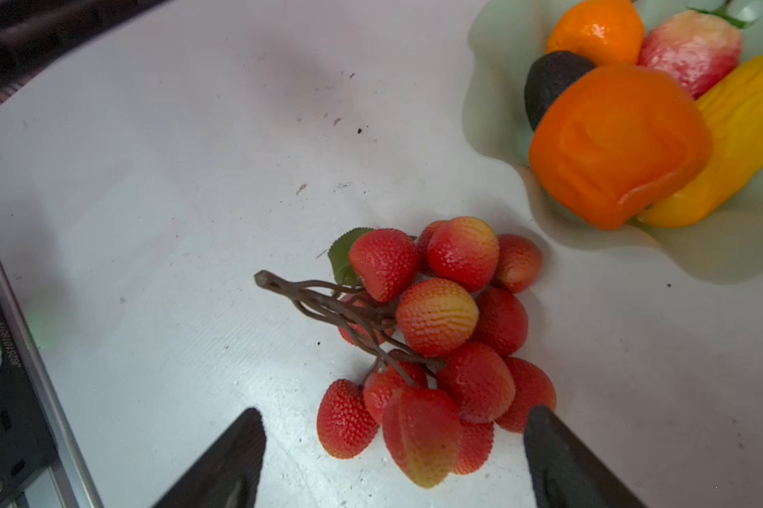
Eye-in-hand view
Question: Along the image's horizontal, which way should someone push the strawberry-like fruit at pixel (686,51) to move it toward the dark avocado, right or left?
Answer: left

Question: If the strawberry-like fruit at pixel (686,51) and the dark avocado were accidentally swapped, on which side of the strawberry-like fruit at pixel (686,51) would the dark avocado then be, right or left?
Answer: right

